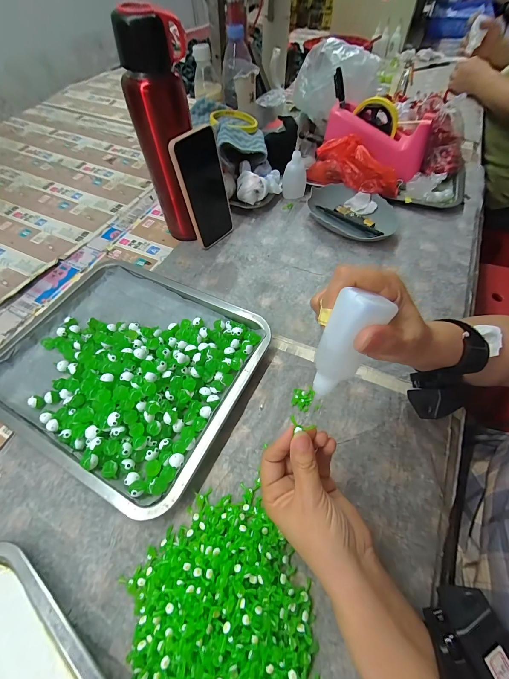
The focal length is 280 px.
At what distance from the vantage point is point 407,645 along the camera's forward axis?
0.183 meters

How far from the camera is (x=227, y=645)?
0.212 m

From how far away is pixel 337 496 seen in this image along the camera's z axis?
245mm

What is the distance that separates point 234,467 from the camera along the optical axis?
299 millimetres

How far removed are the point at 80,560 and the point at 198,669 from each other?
0.451ft

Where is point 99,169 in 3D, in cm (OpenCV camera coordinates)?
(-35.3, -38.7, 63.5)

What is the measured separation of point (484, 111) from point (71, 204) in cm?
104.9

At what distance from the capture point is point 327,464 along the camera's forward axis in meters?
0.253

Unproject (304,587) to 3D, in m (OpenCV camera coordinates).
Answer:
(0.044, 0.217, 0.244)

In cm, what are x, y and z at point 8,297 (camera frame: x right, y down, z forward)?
(-37.9, -6.5, 42.9)

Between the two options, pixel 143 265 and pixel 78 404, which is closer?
pixel 78 404

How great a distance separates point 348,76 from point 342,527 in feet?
2.201

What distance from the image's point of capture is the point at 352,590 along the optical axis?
0.187 metres

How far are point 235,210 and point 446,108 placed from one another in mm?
453

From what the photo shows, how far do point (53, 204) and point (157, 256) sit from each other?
0.958ft

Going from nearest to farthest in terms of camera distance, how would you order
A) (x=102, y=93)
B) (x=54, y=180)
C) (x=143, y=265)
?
(x=143, y=265) < (x=54, y=180) < (x=102, y=93)

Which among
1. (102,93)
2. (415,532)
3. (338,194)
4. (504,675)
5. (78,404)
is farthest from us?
(102,93)

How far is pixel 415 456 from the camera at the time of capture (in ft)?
0.971

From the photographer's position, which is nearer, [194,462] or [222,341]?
[194,462]

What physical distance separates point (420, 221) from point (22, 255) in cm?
70.8

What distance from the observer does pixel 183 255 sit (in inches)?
18.99

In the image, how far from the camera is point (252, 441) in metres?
0.312
